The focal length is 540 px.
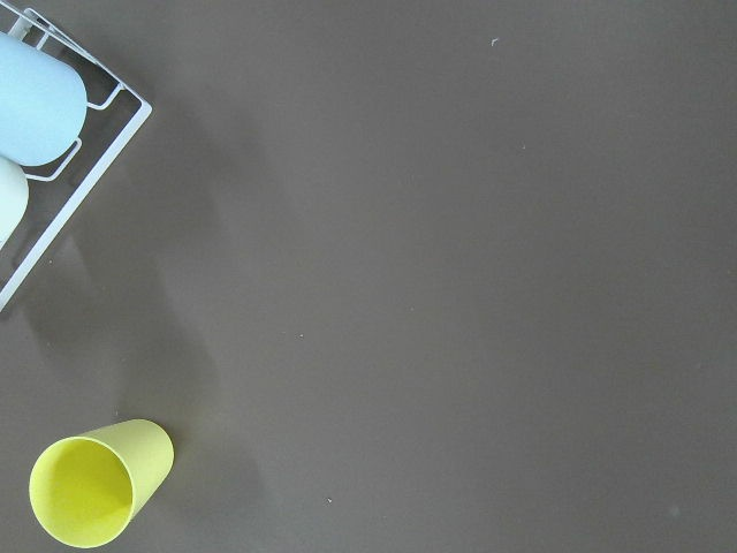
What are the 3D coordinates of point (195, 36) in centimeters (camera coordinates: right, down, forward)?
(-13.9, -19.5, 42.9)

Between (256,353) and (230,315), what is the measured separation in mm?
37

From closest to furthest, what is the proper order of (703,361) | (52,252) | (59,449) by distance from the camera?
(59,449) < (703,361) < (52,252)

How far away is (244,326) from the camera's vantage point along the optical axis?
42.9 centimetres

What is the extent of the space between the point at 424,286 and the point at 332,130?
14.2cm

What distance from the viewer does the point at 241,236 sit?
42.8 cm

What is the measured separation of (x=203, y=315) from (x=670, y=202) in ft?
1.21

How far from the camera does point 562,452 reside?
408 mm

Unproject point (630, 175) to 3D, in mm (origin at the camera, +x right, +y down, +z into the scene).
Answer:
(196, -78, 401)

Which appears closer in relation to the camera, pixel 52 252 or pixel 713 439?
pixel 713 439

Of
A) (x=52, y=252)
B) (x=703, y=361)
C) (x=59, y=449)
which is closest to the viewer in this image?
(x=59, y=449)

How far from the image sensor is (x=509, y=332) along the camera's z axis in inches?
16.17

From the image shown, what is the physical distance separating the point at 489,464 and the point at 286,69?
34.7 cm

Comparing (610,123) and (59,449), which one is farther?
(610,123)

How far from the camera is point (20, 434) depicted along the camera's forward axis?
0.45 meters

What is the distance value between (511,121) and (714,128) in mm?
148

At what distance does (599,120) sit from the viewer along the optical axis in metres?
0.40

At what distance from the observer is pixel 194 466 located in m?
0.43

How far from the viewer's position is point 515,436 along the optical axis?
1.349 ft

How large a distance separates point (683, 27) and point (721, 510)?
1.191 feet

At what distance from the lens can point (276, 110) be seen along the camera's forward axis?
0.42 m

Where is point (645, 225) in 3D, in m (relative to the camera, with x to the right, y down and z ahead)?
(0.207, -0.041, 0.401)
